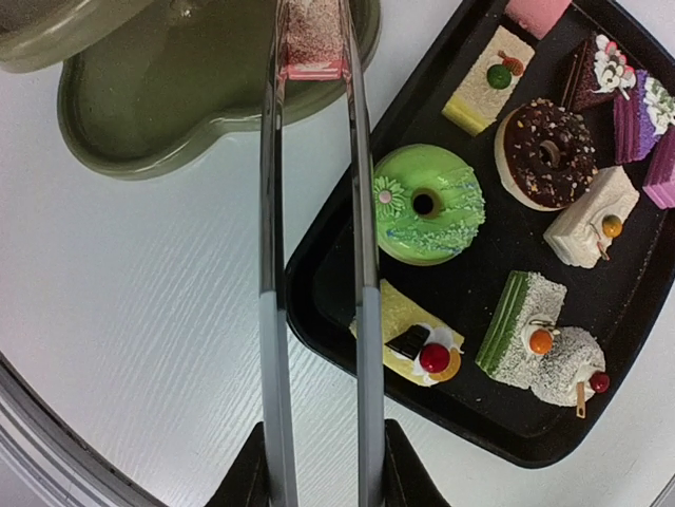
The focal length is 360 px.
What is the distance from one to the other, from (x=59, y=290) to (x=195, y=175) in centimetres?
15.1

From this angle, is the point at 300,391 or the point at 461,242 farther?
the point at 300,391

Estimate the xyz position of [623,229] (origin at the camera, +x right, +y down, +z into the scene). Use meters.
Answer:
(0.217, -0.018, 0.207)

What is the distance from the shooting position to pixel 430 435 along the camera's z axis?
0.221m

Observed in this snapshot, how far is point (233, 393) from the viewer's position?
8.95 inches

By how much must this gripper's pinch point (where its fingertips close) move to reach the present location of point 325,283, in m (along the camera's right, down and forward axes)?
(-0.002, -0.034, 0.127)

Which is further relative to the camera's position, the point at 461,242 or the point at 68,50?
the point at 461,242

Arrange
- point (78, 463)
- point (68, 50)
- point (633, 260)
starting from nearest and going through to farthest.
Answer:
1. point (68, 50)
2. point (633, 260)
3. point (78, 463)

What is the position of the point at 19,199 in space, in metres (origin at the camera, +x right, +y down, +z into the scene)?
(-0.270, -0.048, 0.232)

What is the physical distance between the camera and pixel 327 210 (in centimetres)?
19.6

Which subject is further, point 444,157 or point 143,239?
point 143,239

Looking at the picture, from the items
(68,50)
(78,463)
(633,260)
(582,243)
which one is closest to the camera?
(68,50)

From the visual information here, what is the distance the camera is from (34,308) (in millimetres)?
236

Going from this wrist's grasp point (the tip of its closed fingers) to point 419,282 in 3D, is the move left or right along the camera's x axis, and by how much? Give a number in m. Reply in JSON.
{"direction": "right", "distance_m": 0.055}

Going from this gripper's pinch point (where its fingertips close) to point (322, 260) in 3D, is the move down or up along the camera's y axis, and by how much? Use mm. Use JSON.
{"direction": "up", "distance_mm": 48}

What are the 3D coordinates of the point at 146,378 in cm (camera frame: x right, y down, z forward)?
(-13.4, 9.1, 23.1)

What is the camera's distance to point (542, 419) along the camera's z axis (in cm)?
21.5

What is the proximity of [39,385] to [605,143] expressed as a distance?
0.507 meters

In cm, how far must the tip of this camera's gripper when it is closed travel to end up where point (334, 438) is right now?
15.0

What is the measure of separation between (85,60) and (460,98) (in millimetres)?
282

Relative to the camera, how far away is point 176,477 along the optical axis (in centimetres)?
23.4

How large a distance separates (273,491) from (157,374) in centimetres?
19.9

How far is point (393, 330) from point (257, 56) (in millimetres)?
190

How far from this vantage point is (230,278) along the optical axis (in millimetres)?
224

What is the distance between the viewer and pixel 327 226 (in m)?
0.203

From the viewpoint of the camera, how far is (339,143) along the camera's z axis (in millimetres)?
217

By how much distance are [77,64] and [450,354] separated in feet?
1.109
